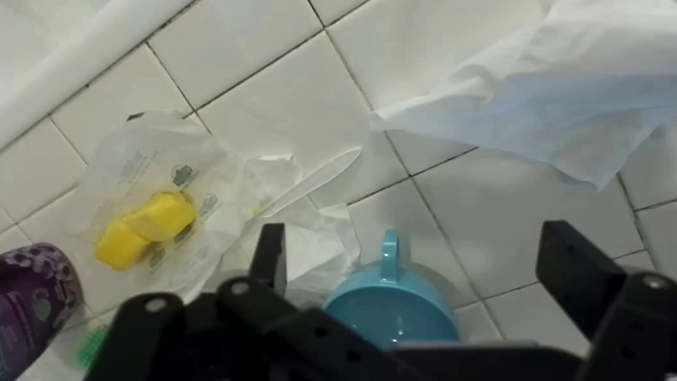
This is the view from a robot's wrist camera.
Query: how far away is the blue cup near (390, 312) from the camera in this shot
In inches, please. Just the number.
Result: 12.4
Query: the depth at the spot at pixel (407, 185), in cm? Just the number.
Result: 32.1
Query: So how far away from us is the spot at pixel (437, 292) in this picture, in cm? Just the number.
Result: 31.9
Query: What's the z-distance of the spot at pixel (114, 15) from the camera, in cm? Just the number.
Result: 31.4
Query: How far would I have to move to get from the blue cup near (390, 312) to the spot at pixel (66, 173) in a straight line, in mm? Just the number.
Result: 282
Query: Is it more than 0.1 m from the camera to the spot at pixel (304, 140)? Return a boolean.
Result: True
